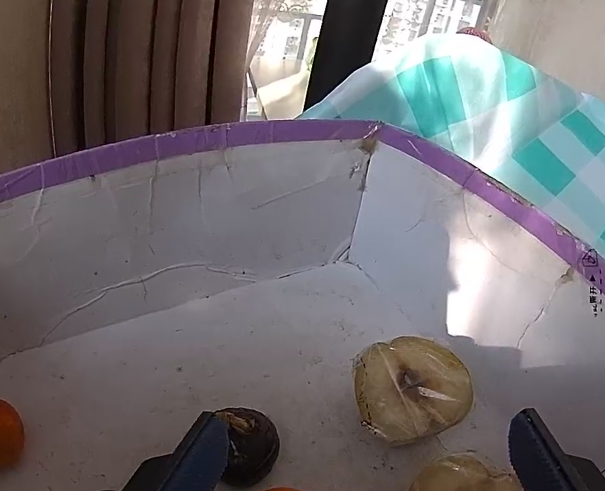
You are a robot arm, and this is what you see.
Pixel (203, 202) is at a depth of 25.5 cm.
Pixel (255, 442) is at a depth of 17.8 cm.
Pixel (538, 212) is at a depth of 19.5 cm.
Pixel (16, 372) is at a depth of 21.7 cm.
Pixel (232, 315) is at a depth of 27.6 cm.
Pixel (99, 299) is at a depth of 24.9 cm.
